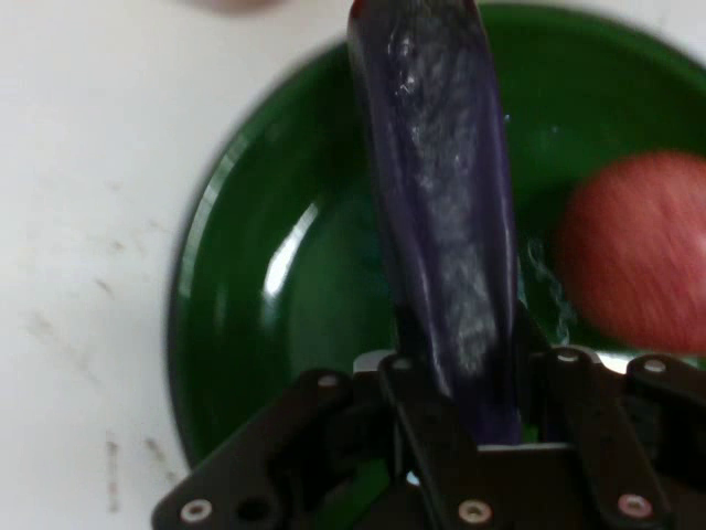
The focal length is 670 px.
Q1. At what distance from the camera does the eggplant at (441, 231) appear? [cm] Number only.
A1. 17

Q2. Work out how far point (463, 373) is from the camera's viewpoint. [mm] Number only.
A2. 172

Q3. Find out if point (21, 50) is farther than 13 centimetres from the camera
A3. yes

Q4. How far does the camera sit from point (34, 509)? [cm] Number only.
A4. 26

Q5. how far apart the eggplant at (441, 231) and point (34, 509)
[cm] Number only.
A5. 20

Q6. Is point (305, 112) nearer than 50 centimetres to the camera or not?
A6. yes

